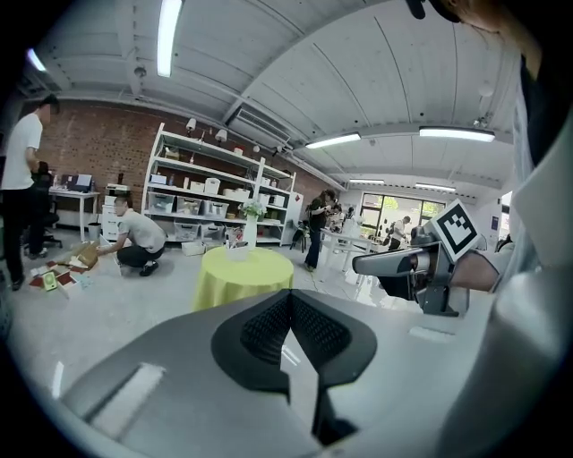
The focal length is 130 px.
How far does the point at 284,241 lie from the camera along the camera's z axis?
3.46 metres

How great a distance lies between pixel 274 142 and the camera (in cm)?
285.4

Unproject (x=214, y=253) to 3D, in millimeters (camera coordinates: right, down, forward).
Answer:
(-402, 142, 678)

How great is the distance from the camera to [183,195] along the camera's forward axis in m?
2.08

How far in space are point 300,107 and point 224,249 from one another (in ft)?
8.38

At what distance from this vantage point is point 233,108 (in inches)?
73.60

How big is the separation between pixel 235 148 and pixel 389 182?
516.3 centimetres

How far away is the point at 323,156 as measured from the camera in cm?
364.7

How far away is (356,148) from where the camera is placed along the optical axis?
9.051 ft

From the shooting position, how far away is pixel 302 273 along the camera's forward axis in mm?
2116

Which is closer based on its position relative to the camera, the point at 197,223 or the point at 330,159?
the point at 197,223

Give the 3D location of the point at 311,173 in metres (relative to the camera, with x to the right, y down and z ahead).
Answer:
(0.790, -1.858, 4.443)

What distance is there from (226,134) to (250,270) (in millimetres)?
2508

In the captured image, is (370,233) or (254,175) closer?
(254,175)

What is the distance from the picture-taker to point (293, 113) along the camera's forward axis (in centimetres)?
207.2

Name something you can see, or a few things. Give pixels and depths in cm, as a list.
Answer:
- table (243, 273): 55.1 cm
- shelves (183, 166): 179.3 cm

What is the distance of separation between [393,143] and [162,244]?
4104mm

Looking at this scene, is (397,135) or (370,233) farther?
(370,233)
